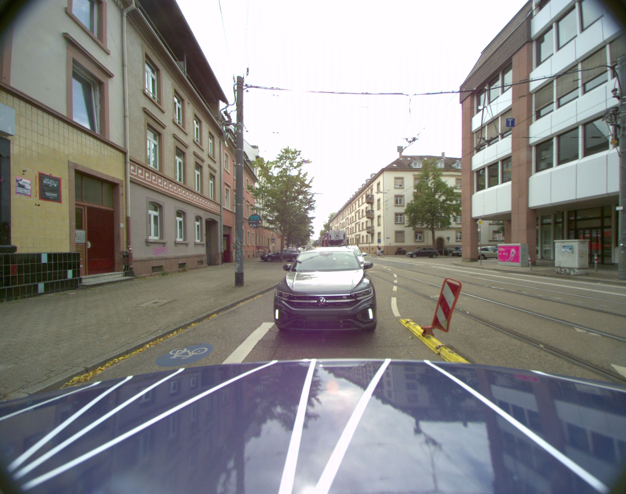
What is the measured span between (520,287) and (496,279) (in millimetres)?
2438

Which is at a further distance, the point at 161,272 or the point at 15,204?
the point at 161,272

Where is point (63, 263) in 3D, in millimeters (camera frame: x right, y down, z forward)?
(-7257, 413, 6353)

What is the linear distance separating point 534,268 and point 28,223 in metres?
22.8

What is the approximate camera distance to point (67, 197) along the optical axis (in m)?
6.61

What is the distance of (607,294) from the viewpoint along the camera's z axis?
23.9 feet

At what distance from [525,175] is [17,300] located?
23615 millimetres

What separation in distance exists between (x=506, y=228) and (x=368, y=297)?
81.8ft

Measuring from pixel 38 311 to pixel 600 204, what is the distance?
24.0m

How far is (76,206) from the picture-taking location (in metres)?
7.02

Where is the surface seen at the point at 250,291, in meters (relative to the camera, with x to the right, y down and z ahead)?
(-2.39, 1.59, 8.19)

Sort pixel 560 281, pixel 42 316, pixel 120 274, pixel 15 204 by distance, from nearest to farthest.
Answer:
pixel 42 316 < pixel 15 204 < pixel 120 274 < pixel 560 281

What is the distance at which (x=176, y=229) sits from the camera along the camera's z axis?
1241 cm

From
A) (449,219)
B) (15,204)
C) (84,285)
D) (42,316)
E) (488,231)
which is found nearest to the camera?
(42,316)

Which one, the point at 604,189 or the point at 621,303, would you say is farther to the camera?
the point at 604,189

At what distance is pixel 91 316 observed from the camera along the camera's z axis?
4969 mm

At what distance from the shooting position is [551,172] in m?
13.0

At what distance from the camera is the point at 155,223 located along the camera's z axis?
428 inches

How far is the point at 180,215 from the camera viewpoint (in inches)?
513

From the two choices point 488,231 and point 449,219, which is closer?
point 449,219

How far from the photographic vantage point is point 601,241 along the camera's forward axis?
45.1 ft

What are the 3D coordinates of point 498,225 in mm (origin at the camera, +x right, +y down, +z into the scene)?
(34626, -4444, 41398)

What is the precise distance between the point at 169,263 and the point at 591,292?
17.6 meters
